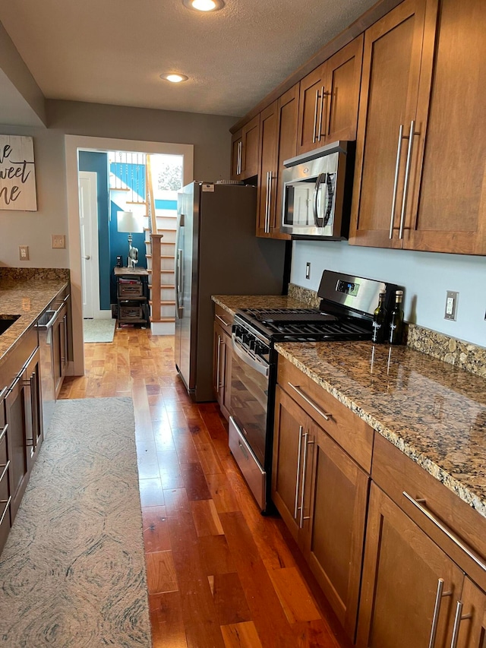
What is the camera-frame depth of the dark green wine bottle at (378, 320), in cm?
226.2
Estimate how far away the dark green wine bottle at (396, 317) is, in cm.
219.7
